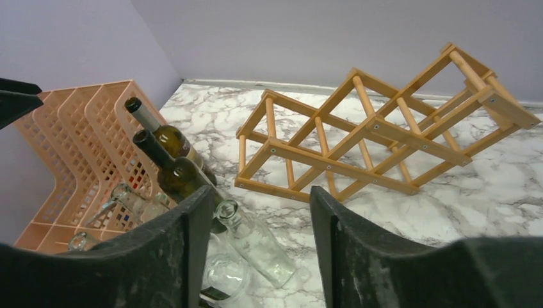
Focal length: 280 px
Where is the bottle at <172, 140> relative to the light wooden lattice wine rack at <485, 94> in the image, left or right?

left

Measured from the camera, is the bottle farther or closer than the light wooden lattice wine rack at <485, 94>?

farther

